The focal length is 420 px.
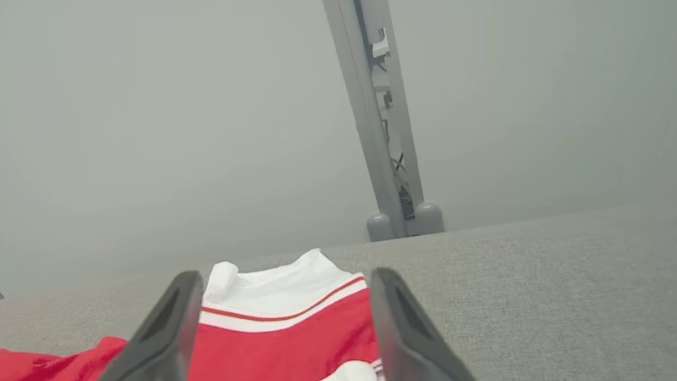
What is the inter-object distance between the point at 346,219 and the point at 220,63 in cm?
30.5

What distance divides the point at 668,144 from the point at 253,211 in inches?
22.36

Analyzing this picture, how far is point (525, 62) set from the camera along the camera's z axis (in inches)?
21.18

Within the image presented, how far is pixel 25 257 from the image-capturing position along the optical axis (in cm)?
81.1

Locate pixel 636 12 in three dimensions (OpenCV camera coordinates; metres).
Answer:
(0.319, -0.191, 0.495)

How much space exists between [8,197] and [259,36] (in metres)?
0.60

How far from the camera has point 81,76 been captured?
1.940ft

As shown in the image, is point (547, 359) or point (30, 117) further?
point (30, 117)

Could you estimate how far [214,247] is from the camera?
2.423 feet

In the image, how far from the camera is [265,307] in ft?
1.06

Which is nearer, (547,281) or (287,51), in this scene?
(547,281)

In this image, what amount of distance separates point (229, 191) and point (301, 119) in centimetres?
17.7

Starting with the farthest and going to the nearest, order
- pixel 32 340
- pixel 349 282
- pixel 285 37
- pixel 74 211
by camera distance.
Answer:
pixel 74 211, pixel 285 37, pixel 32 340, pixel 349 282

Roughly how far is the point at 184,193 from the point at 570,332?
59.1 centimetres

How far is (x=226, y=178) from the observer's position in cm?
66.4

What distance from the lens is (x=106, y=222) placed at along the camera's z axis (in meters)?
0.74

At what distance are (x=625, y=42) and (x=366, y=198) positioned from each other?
36.1 centimetres

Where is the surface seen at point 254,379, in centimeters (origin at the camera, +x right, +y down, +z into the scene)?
(-5.5, 12.5, 26.4)

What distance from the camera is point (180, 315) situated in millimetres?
89

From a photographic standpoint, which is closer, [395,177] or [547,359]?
[547,359]

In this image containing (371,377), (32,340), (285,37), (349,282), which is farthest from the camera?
(285,37)

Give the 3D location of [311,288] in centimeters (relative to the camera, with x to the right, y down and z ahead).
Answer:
(-2.1, 7.8, 32.7)

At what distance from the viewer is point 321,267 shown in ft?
1.22
